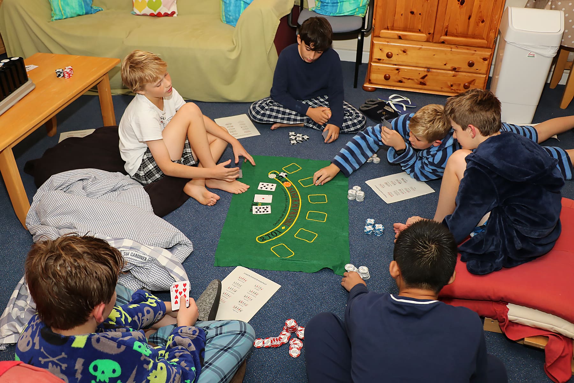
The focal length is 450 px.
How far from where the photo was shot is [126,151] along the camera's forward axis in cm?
250

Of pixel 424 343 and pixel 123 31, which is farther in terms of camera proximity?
pixel 123 31

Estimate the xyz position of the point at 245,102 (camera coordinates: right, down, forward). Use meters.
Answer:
(-0.34, -0.72, 3.63)

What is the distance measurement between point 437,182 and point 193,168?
58.2 inches

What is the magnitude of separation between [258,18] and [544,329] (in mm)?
2700

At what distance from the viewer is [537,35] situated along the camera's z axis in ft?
9.84

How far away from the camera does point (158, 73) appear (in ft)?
7.38

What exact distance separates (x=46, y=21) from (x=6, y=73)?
149cm

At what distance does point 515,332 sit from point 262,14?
266 centimetres

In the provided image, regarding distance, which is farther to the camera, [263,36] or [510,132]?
[263,36]

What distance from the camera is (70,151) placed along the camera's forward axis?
2.62 meters

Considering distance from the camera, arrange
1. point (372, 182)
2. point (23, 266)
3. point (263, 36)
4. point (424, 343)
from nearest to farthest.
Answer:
point (424, 343)
point (23, 266)
point (372, 182)
point (263, 36)

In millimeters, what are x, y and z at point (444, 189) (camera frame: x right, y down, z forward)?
(769, -12, 2184)

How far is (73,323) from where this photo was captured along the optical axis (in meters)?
1.19

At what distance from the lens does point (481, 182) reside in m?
1.86

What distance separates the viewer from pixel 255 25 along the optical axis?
334 cm

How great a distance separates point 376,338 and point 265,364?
0.69m

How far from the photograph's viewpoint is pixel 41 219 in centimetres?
222

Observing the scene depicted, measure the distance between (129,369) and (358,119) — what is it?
2431 mm

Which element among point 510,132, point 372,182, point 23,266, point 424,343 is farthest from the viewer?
point 372,182

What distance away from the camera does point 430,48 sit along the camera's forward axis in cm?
356

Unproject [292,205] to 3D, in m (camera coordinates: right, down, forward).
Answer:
(0.03, 0.08, 2.56)

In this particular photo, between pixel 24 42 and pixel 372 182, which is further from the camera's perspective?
pixel 24 42
